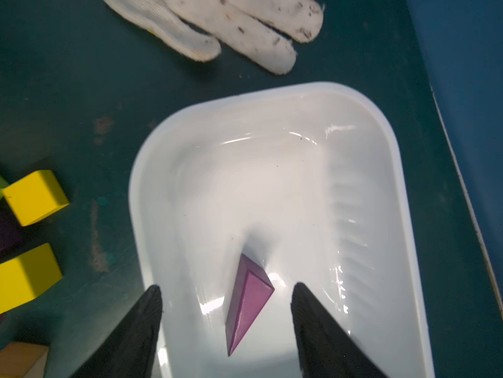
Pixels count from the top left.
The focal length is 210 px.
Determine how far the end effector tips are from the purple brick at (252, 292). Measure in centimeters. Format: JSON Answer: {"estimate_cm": 6.6}
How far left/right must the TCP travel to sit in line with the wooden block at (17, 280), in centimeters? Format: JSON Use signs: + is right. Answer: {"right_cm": -14.2}
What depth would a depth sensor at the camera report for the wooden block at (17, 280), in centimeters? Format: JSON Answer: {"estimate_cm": 14.6}
